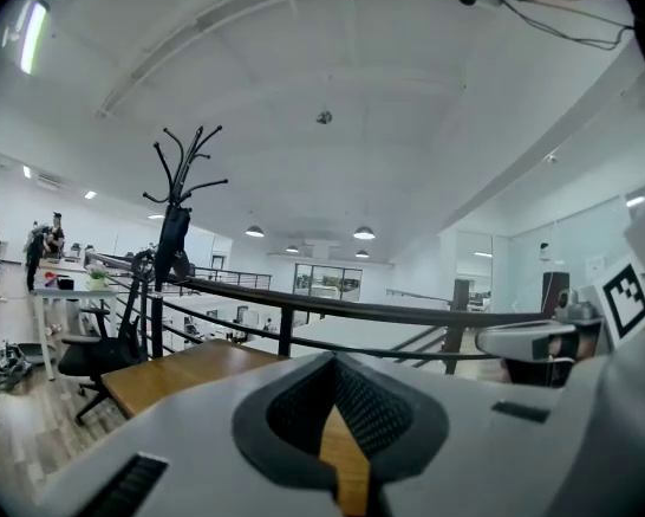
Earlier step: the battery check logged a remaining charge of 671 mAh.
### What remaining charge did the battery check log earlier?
The battery check logged a remaining charge of 671 mAh.

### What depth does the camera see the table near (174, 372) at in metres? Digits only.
0.45

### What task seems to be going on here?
No clear task is visible

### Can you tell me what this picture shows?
It is a wide-angle view of a bright, white-walled office with a dark railing running across it, seen from a camera mounted above a grey device.

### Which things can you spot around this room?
I can see a black coat stand, an office chair, tables, a dark railing, ceiling lamps and a black-and-white square marker.

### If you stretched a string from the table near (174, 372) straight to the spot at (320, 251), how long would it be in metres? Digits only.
5.24

